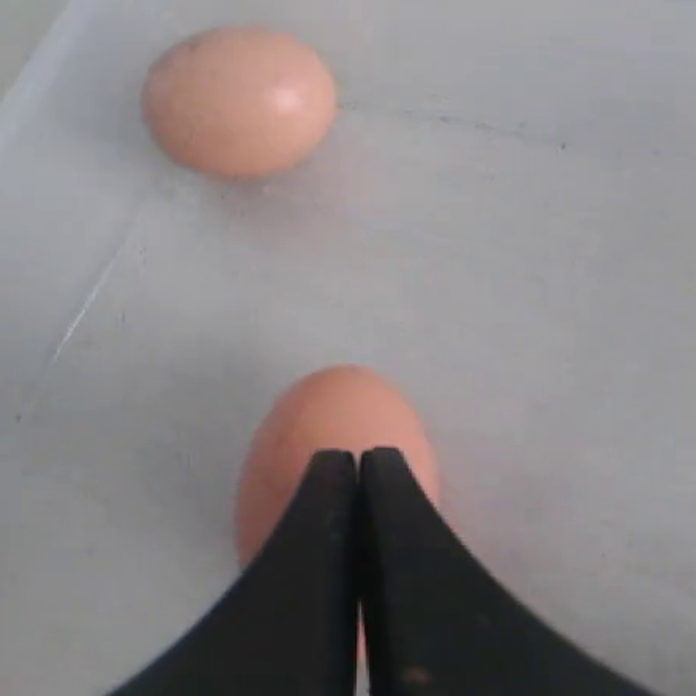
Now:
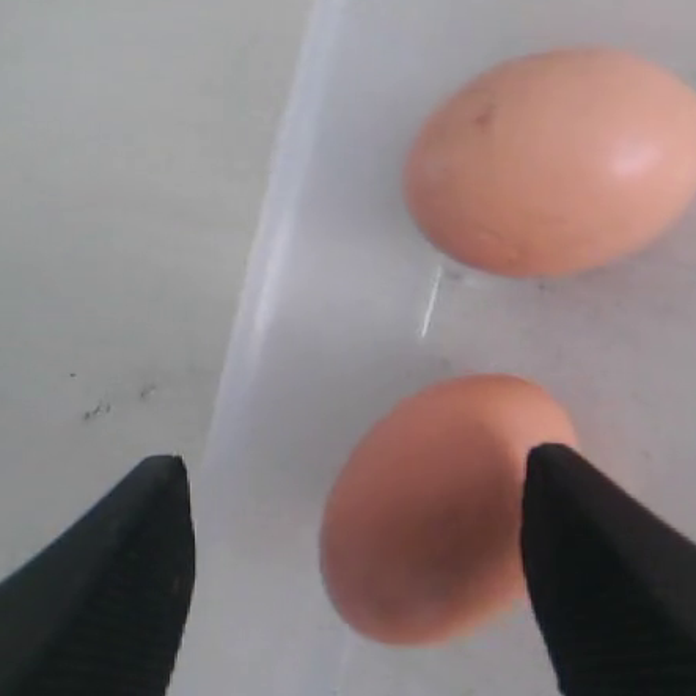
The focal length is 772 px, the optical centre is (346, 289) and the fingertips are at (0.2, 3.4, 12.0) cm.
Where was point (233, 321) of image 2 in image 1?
out of view
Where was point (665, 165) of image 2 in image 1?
[298, 105]
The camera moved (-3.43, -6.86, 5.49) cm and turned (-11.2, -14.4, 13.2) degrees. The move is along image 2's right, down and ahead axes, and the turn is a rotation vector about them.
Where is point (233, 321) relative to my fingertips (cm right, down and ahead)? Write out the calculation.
Match in image 1: out of view, so can't triangulate
Depth by eye ≈ 22.9 cm
Right of the camera = (x - centre x) × depth / focal length = (233 - 346) × 22.9 / 772 = -3.4 cm
Down from the camera = (y - centre y) × depth / focal length = (321 - 289) × 22.9 / 772 = 0.9 cm
From the fingertips = (right, down, depth) - fingertips = (-3.4, 0.9, 22.9) - (0.2, 3.4, 12.0) = (-3.6, -2.5, 10.9) cm
Between the fingers? no
